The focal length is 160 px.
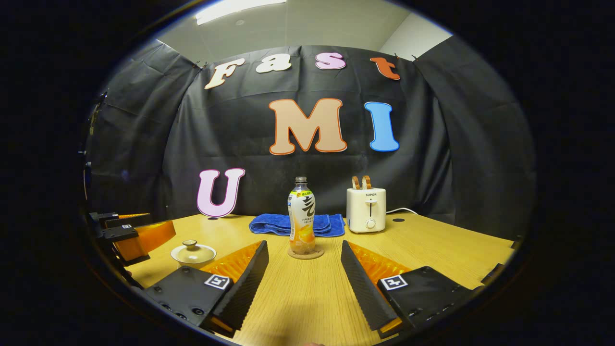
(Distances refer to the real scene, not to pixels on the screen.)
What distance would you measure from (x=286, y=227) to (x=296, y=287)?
0.28m

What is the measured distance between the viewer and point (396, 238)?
35.4 cm

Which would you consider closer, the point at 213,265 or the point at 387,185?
the point at 213,265

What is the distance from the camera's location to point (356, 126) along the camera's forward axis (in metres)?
0.65

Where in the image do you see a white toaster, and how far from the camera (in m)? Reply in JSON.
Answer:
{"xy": [366, 210], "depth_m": 0.420}

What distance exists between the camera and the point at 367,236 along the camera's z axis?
0.41m

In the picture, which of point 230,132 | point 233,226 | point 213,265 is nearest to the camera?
point 213,265

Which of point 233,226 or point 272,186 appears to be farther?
point 272,186

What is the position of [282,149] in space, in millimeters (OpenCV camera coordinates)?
(-118, -140, 674)

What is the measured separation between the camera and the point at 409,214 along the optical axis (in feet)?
1.88

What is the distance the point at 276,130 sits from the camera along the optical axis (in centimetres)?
67.8

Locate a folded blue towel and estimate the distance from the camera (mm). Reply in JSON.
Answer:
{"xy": [274, 224], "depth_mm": 470}

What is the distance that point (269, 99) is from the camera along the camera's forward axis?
694 mm

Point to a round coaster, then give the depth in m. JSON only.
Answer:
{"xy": [305, 253], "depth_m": 0.307}

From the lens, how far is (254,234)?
0.44 meters

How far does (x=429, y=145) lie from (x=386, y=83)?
468 millimetres

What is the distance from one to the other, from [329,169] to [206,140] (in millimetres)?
678

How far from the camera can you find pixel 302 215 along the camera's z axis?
0.987ft

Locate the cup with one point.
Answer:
(193, 253)

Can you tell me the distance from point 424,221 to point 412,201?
178mm

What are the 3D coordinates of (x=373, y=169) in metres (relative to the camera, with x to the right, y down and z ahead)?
(0.291, -0.036, 0.643)
